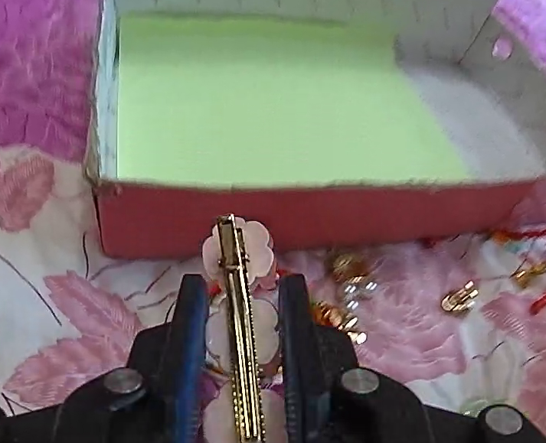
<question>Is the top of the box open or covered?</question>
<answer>Open</answer>
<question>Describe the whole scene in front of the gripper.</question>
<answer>A gripper is at a gold hair clip with pale pink, flower-shaped decorations, above a white cloth printed with pink flowers and leaves. Behind it is a box with a reddish front and a light green sheet inside. Small shiny gold and red trinkets are scattered on the cloth to the right.</answer>
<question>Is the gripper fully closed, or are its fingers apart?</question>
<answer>Its fingers are apart, around a clip</answer>
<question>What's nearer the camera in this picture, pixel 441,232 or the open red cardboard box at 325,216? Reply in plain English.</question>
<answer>The open red cardboard box at 325,216 is closer to the camera.</answer>
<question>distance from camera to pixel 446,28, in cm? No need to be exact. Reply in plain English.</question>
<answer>Pixel 446,28 sits about 32 centimetres away.</answer>
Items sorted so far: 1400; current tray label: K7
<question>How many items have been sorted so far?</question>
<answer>1400 items</answer>
